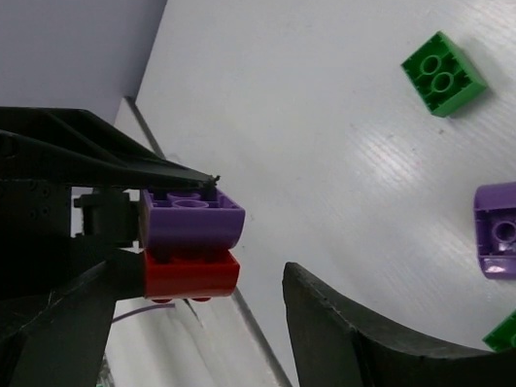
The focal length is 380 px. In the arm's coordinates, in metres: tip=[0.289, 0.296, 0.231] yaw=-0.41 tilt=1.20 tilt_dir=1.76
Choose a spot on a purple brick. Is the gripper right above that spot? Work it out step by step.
Purple brick: pixel (178, 220)
Spot straight below the gripper: (458, 246)
Gap right in the image ≈ 0.016 m, after correcting for the viewing angle (in raw pixels, the point is left of the landing spot)
Gap up in the image ≈ 0.019 m
Image right, in the arm's axes = (cos(yaw), sin(yaw)) = (cos(-0.41), sin(-0.41)) = (0.917, -0.399)
Image up, in the arm's axes = (-sin(yaw), cos(yaw)) = (0.399, 0.917)
Move = gap right × image right + gap up × image up = 0.016 × (0.917, -0.399) + 0.019 × (0.399, 0.917) = (0.022, 0.011) m
Target = tip + move = (0.289, 0.296) + (0.022, 0.011) = (0.311, 0.307) m
Length of the move = √(0.022² + 0.011²) = 0.025 m
Lined up (within 0.02 m)? 0.025 ≥ 0.02, so no
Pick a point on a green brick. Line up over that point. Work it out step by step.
Green brick: pixel (445, 79)
Spot straight below the gripper: (458, 246)
Gap right in the image ≈ 0.000 m
Gap up in the image ≈ 0.116 m
Image right, in the arm's axes = (cos(yaw), sin(yaw)) = (cos(-0.41), sin(-0.41)) = (0.917, -0.399)
Image up, in the arm's axes = (-sin(yaw), cos(yaw)) = (0.399, 0.917)
Move = gap right × image right + gap up × image up = 0.000 × (0.917, -0.399) + 0.116 × (0.399, 0.917) = (0.046, 0.106) m
Target = tip + move = (0.289, 0.296) + (0.046, 0.106) = (0.335, 0.402) m
Length of the move = √(0.046² + 0.106²) = 0.116 m
Lined up to begin with (within 0.02 m)? 0.116 ≥ 0.02, so no
